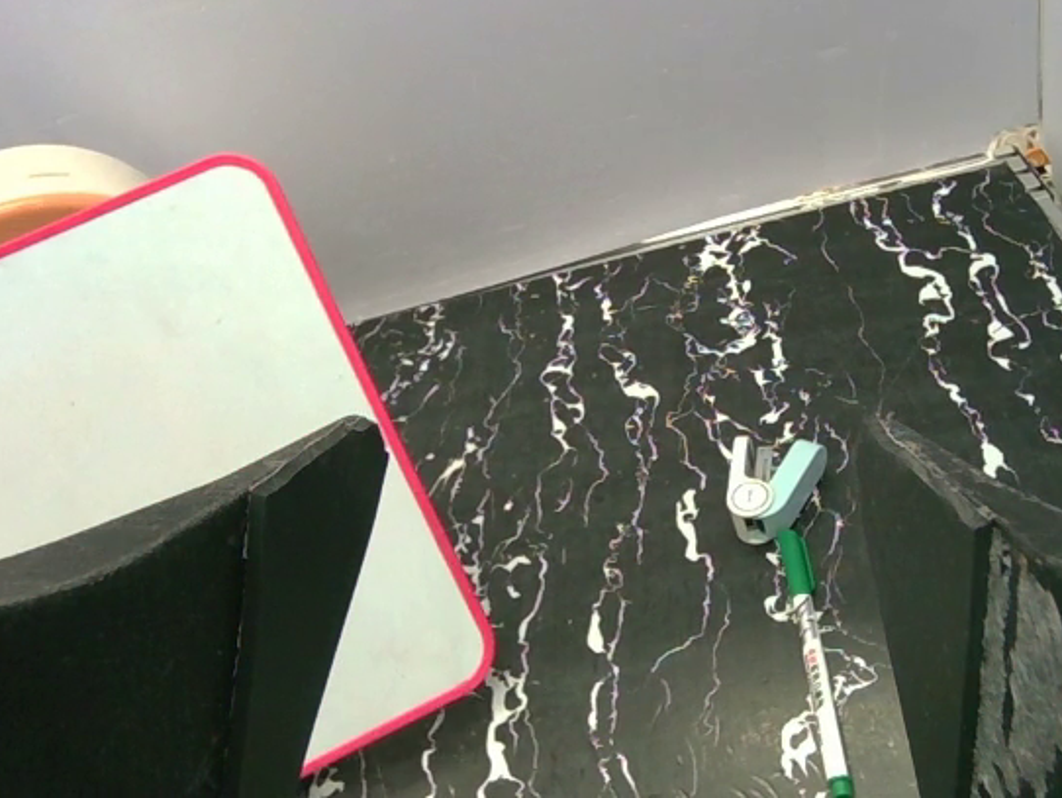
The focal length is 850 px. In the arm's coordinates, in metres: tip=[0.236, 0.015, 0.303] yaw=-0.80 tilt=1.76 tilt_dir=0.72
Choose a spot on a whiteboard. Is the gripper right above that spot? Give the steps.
Whiteboard: at (65, 381)
Spot straight below the gripper: below the image
Gap right in the image ≈ -0.300 m
Gap up in the image ≈ 0.194 m
Image right, in the arm's axes = (cos(yaw), sin(yaw)) = (cos(-0.80), sin(-0.80)) = (0.697, -0.717)
Image up, in the arm's axes = (-sin(yaw), cos(yaw)) = (0.717, 0.697)
Move = gap right * image right + gap up * image up = -0.300 * (0.697, -0.717) + 0.194 * (0.717, 0.697) = (-0.070, 0.350) m
Goal = tip + move = (0.236, 0.015) + (-0.070, 0.350) = (0.166, 0.365) m
Length of the move = sqrt((-0.070)^2 + 0.350^2) = 0.357 m
Lined up (within 0.02 m)? 0.357 >= 0.02, so no
